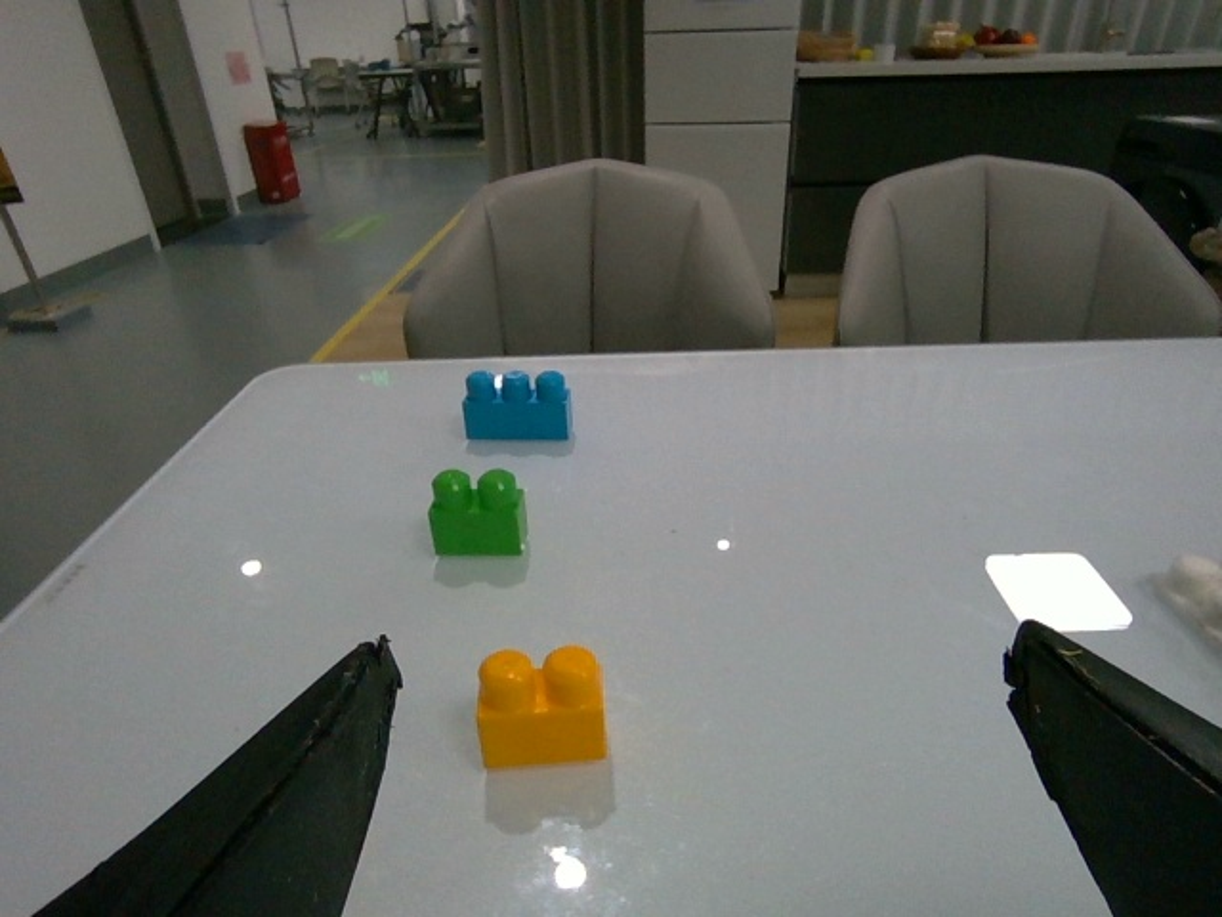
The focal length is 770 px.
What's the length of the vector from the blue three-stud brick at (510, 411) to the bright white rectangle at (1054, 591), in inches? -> Somewhere around 17.7 in.
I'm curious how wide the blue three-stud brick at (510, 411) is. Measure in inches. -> Something like 2.4 in.
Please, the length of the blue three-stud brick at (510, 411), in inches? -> It measures roughly 3.9 in.
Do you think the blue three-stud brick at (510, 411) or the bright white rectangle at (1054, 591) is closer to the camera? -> The bright white rectangle.
